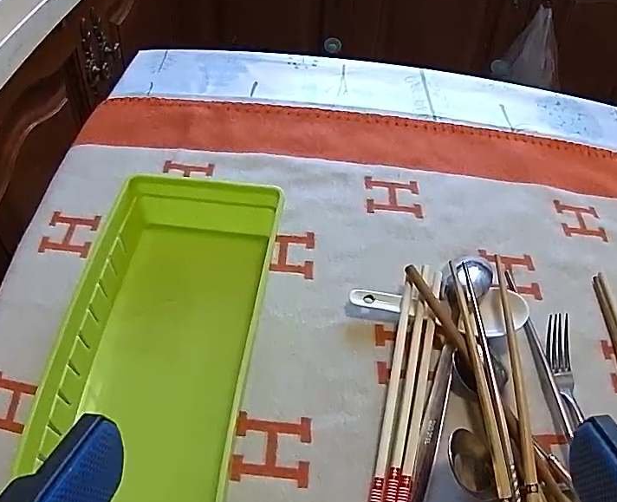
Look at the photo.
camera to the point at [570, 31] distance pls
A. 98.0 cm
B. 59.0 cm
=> A
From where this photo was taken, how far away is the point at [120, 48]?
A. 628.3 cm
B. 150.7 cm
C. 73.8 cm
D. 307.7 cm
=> C
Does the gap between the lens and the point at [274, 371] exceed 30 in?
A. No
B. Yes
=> A
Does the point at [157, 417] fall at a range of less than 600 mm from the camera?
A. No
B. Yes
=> B
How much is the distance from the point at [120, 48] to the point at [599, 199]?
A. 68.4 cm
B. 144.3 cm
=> A
